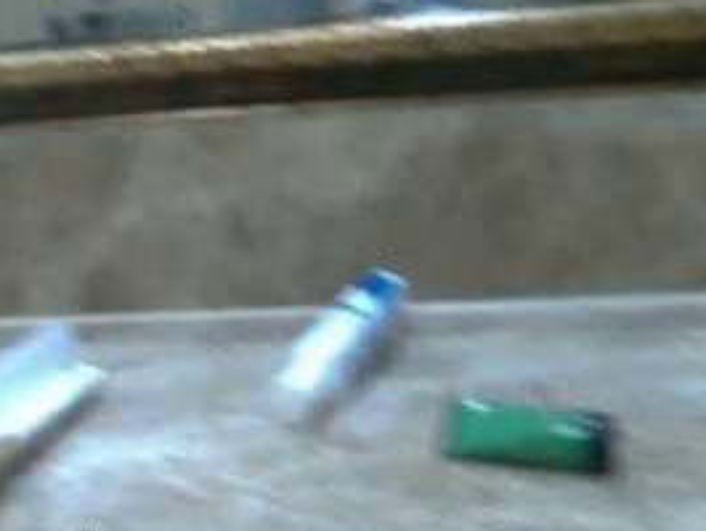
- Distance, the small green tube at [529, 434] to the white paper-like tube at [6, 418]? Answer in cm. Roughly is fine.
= 32
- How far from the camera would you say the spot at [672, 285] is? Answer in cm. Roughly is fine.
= 70
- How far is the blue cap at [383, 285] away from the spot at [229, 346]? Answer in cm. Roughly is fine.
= 13
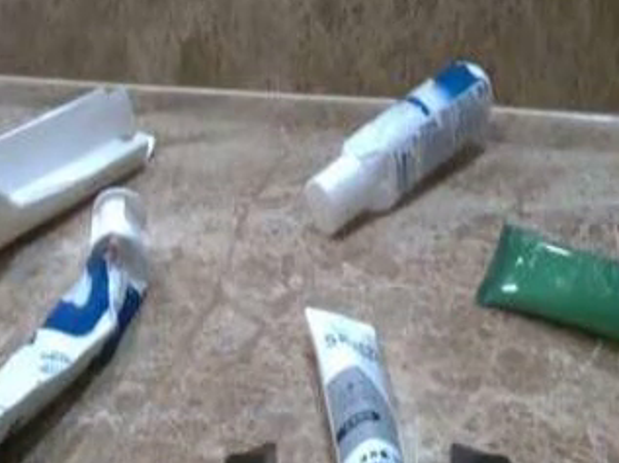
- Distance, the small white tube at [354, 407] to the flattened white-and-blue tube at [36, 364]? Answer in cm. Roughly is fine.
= 15
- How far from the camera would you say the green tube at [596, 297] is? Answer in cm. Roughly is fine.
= 26
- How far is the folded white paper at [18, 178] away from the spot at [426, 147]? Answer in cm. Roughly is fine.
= 24
